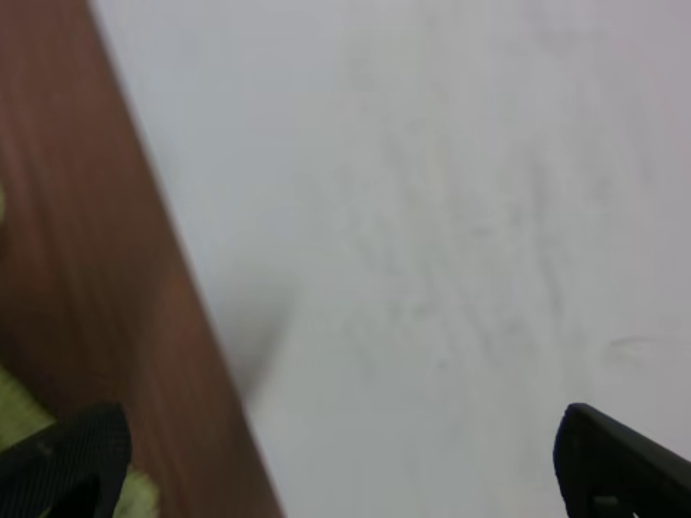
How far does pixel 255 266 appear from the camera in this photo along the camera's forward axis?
0.739 feet

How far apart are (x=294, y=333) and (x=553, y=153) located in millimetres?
142

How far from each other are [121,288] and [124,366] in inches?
1.08

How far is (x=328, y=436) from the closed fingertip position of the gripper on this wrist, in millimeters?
160

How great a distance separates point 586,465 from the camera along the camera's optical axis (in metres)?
0.085

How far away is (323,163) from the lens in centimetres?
20.8

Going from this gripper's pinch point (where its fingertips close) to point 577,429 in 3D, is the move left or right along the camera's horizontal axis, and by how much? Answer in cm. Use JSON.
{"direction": "right", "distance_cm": 4.6}

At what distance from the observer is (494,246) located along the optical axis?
20.6 cm

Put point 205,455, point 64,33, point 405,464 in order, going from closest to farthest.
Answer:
1. point 64,33
2. point 205,455
3. point 405,464

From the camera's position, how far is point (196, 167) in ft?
0.702

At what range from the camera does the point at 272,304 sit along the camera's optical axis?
0.750ft

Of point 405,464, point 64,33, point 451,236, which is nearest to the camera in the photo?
point 64,33

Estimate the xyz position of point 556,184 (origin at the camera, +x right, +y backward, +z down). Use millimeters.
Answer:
(87, -194, -31)

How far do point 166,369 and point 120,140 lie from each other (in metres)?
0.091

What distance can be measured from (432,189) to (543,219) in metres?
0.048

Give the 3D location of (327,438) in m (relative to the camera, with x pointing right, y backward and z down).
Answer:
(-0.010, -0.243, 0.094)

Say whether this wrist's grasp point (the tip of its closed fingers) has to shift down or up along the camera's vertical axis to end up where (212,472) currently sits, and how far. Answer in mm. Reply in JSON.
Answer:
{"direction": "down", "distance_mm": 53}

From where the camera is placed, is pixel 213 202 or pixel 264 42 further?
pixel 213 202

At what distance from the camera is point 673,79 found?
17.6cm

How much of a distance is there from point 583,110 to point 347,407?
0.563 feet

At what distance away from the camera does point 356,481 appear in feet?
0.813

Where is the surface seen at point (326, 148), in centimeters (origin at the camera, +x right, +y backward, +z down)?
(-0.9, -20.6, -4.8)

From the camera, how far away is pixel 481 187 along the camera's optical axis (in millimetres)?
200

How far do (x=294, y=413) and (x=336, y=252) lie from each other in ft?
0.295

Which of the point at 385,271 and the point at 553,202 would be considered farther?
the point at 385,271

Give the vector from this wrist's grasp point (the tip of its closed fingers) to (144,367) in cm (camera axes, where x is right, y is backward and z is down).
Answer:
(-7.1, -7.3, 0.6)
